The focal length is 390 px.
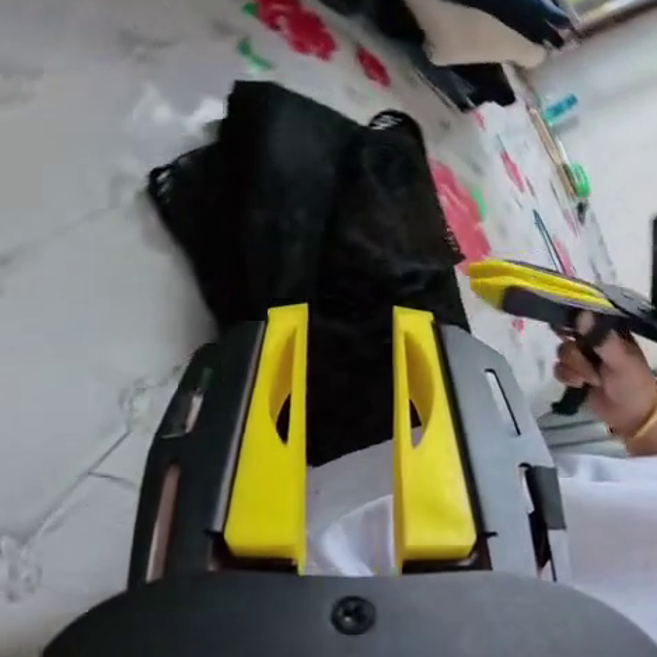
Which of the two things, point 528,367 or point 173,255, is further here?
point 528,367

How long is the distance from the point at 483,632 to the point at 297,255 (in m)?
0.295

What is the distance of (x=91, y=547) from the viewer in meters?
0.224

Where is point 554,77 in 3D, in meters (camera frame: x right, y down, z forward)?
(1.549, -1.749, 2.130)

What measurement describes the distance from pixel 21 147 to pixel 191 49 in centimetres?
24.7

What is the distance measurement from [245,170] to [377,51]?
63.6cm

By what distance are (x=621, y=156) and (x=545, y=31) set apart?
1.887m

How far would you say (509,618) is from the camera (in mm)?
46

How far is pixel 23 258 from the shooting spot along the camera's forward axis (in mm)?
242

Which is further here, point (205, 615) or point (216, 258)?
point (216, 258)

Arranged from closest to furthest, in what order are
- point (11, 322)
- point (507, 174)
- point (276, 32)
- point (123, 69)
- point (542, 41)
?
point (11, 322) < point (123, 69) < point (276, 32) < point (542, 41) < point (507, 174)

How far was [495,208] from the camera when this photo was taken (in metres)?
0.910

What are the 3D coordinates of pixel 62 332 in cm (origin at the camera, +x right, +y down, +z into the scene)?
(-19.4, 0.5, 25.3)

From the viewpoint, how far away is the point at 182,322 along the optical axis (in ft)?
1.053

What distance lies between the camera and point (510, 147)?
4.088 ft

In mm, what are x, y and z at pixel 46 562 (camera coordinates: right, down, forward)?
(-190, 156, 200)

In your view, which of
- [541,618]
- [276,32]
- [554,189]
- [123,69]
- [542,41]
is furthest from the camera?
[554,189]

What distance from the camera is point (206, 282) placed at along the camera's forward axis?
1.109ft

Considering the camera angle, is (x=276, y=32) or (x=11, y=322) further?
(x=276, y=32)

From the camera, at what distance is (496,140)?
113.8cm

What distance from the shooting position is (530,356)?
0.790 m

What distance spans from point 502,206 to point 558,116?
6.071ft

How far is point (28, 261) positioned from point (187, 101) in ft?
0.794
